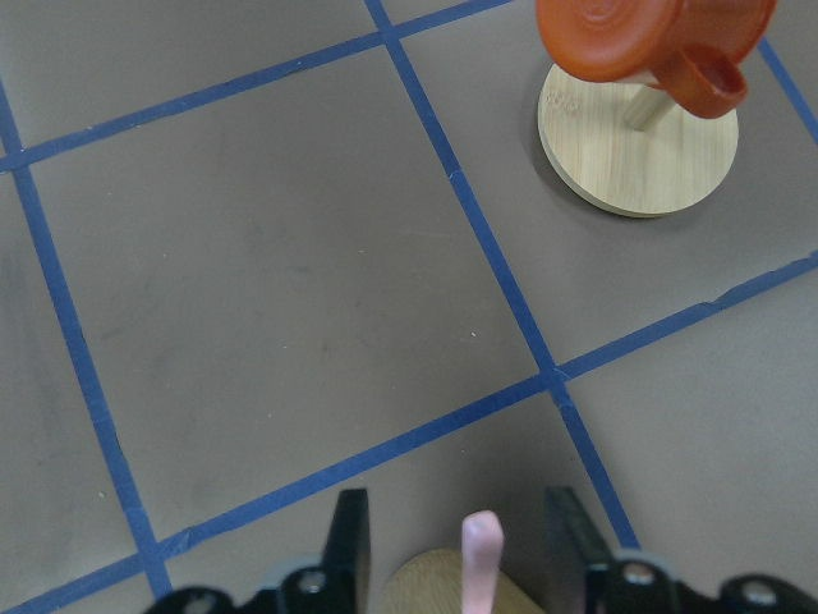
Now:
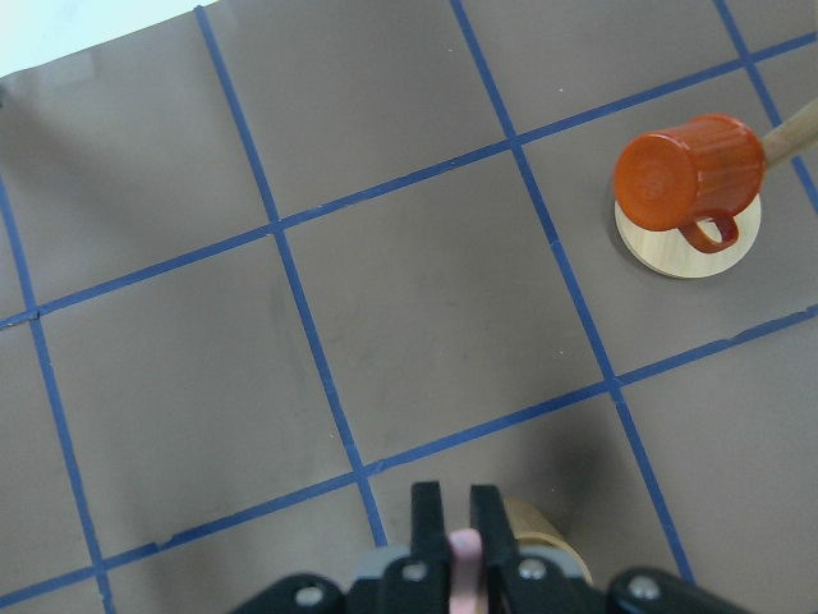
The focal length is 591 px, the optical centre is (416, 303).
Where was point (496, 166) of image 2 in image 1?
[364, 69]
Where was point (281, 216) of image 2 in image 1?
[26, 145]
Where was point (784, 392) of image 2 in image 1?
[795, 373]
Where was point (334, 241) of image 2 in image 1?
[111, 180]
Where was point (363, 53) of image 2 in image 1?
out of view
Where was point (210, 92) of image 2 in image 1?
out of view
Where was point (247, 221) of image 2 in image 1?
out of view
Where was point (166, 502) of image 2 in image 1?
out of view
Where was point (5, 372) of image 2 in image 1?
out of view
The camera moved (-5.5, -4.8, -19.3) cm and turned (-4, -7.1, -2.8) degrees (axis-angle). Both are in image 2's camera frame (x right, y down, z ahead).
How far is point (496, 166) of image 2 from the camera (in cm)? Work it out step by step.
In image 1: (364, 69)
Lens distortion: small
Without the rotation = (364, 69) rotated by (4, 7.1, 2.8) degrees = (450, 20)
Parallax in y = 20 - 166 = -146 px
Pixels from centre = 20 - 303 = -283 px
Depth = (focal length * move down - pixels from centre * move ahead) / parallax = (591 * (-4.8) - (-283) * (-19.3)) / (-146) = (-2836.8 - 5461.9) / (-146) = -8298.7 / (-146) = 56.8 cm
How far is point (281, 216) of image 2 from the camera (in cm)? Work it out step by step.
In image 1: (26, 145)
Lens distortion: small
Without the rotation = (26, 145) rotated by (4, 7.1, 2.8) degrees = (125, 96)
Parallax in x = 125 - 281 = -156 px
Pixels from centre = 125 - 416 = -291 px
Depth = (focal length * move right - pixels from centre * move ahead) / parallax = (591 * (-5.5) - (-291) * (-19.3)) / (-156) = (-3250.5 - 5616.3) / (-156) = -8866.8 / (-156) = 56.8 cm
